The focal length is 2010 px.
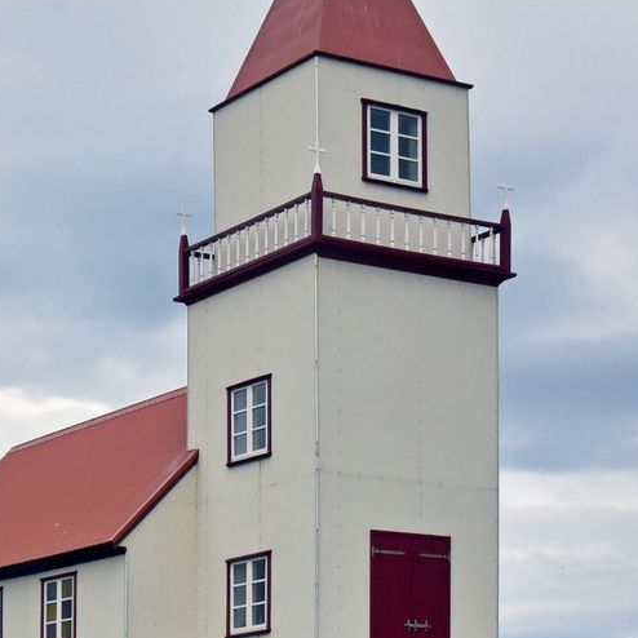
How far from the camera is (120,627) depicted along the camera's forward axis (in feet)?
115

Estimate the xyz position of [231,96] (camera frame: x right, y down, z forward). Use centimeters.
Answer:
(-162, -416, 3739)

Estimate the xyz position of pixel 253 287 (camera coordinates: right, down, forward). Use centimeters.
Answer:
(-114, -56, 3524)

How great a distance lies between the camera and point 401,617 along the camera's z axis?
3376 centimetres

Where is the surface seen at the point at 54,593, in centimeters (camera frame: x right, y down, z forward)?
(-495, 515, 3758)

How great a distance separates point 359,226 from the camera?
3433cm

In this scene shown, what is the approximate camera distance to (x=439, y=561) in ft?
113

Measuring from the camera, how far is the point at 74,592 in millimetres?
36883

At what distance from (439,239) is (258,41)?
5564 mm

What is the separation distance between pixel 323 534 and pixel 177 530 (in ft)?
13.1

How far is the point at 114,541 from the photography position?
35.2m

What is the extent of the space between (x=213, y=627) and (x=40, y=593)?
14.1 ft

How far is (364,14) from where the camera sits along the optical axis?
36.5m

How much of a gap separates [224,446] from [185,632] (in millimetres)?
3396

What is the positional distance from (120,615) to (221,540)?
86.7 inches

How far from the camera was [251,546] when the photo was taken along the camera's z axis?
113 feet

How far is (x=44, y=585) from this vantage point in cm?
3784

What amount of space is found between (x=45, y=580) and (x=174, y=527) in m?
3.45
